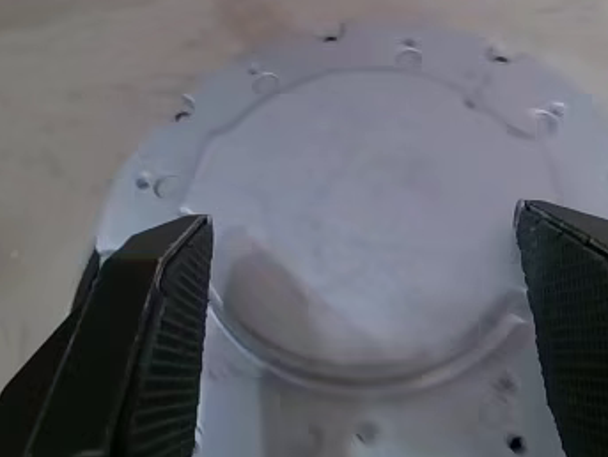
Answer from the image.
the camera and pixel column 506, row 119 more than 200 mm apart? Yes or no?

no

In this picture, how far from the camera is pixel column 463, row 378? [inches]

The camera is separated from pixel column 463, row 378 by 3.9 in.

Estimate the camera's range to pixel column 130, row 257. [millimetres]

From the viewpoint of this photo, pixel column 130, row 257 is 81 mm away.

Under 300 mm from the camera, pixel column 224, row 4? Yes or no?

yes

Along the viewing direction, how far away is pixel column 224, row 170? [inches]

In this image, the depth of pixel column 224, row 170 is roughly 4.8 in.

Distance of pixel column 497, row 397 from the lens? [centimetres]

The camera sees pixel column 497, row 397 at a depth of 9.8 cm.

